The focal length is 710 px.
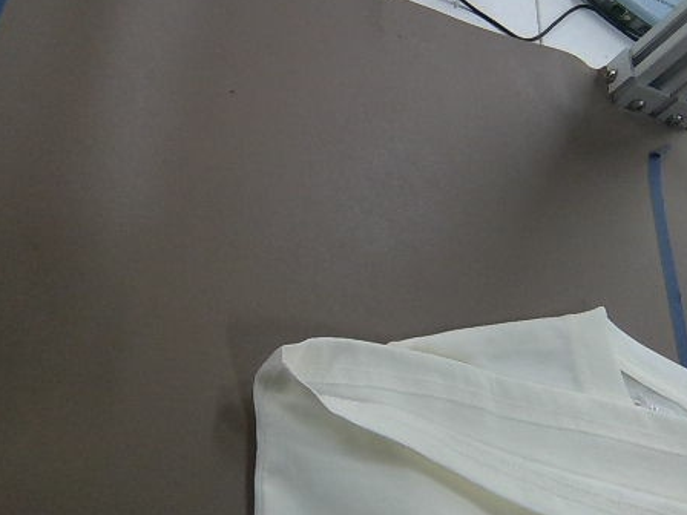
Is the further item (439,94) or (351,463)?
(439,94)

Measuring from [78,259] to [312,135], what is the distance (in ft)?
0.452

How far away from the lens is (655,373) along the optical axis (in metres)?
0.393

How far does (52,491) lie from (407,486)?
0.142m

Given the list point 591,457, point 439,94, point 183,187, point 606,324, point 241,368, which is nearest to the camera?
point 241,368

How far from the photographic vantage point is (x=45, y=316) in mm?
278

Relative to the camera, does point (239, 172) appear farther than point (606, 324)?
No

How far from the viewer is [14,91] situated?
0.313 metres

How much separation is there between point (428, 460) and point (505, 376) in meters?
0.063

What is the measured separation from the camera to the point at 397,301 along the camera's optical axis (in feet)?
1.140

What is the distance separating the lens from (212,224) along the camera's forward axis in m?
0.324

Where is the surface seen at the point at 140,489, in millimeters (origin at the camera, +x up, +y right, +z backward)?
(-86, -75, -266)

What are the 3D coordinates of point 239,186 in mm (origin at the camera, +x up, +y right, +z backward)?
(34, -50, -339)

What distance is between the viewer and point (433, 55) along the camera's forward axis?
43.4cm

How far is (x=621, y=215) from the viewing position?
1.438ft

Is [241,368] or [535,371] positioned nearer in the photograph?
[241,368]

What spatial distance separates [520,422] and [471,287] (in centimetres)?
6.9

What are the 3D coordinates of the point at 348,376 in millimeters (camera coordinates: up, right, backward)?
(-52, 2, -316)

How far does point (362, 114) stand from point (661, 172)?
213mm

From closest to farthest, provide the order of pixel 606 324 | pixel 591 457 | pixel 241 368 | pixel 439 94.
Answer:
1. pixel 241 368
2. pixel 591 457
3. pixel 606 324
4. pixel 439 94

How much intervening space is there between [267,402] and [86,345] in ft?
0.251

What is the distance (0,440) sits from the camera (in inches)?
9.97

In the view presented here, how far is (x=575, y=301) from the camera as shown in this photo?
39.3 centimetres
